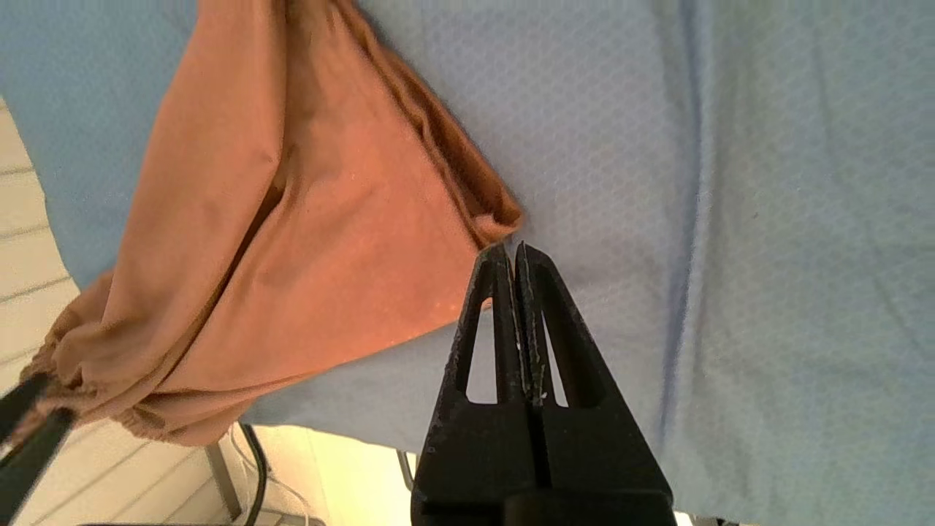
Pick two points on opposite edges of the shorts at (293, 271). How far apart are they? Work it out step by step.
Physical size ≈ 22.3 cm
Edges: (135, 196), (423, 333)
Size in the image = √((423 - 135)² + (333 - 196)²) = 319 px
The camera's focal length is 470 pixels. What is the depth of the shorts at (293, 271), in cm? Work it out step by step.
Depth = focal length × physical size / size in the image = 470 × 22.3 / 319 = 32.9 cm
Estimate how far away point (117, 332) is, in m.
0.361
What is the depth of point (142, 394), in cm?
36.9
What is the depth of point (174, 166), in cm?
31.7
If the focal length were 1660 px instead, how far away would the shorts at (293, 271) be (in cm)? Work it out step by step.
Depth = focal length × physical size / size in the image = 1660 × 22.3 / 319 = 116.0 cm
